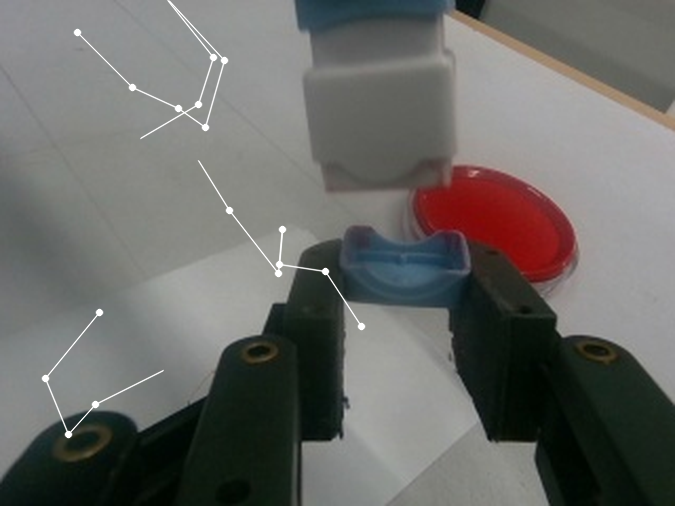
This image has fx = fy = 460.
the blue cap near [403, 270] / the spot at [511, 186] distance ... 0.164 meters
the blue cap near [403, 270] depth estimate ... 0.081 meters
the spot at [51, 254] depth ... 0.168 meters
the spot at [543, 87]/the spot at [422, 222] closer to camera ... the spot at [422, 222]
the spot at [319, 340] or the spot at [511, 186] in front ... the spot at [319, 340]
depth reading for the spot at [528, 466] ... 0.139 meters
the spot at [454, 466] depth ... 0.136 meters
